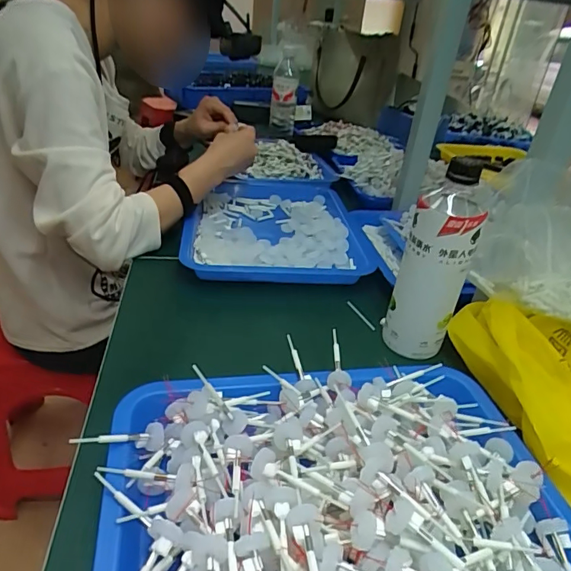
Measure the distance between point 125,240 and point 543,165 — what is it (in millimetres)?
486

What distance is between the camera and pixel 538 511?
1.102ft

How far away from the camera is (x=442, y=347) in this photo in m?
0.53

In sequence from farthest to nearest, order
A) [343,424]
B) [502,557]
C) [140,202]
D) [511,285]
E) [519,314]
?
1. [140,202]
2. [511,285]
3. [519,314]
4. [343,424]
5. [502,557]

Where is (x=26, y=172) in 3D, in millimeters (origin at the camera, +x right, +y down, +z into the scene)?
(-338, -148, 609)

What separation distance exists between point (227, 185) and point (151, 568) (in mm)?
653

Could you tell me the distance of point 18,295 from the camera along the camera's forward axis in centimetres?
76.4

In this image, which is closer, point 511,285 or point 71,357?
point 511,285

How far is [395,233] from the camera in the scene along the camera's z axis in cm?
74.1

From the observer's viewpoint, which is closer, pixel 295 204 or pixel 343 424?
pixel 343 424

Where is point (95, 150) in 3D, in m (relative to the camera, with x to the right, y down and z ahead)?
(-0.236, -0.168, 0.579)

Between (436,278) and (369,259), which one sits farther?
(369,259)

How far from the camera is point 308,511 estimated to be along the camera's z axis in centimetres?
28.1

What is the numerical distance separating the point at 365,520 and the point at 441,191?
1.028 ft

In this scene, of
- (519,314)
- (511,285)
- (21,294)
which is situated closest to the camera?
(519,314)

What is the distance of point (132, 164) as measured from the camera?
38.28 inches

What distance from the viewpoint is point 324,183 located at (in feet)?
3.06

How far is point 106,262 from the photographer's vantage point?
0.61 meters

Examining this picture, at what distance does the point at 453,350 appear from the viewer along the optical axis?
0.53 meters

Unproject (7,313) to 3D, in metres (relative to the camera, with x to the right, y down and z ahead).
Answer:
(-0.481, 0.048, 0.809)

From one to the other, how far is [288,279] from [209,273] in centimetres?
10.3

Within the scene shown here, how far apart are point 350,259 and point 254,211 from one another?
0.22 meters

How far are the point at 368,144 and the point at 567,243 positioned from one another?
74.2 cm
